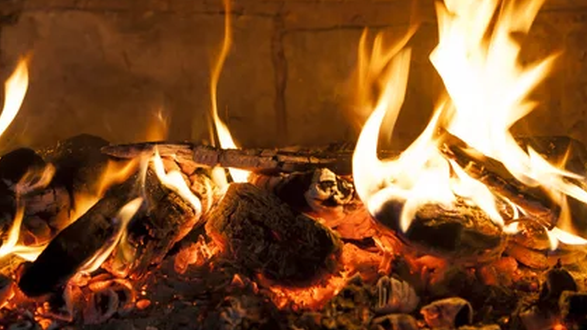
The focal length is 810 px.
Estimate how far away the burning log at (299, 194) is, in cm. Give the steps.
Endpoints: (253, 174), (346, 215)
Physical size ≈ 34.6 cm
Size in the image = √((346 - 253)² + (215 - 174)²) = 102 px
Distance from the camera = focal length · physical size / size in the image = 810 · 34.6 / 102 = 274.8 cm
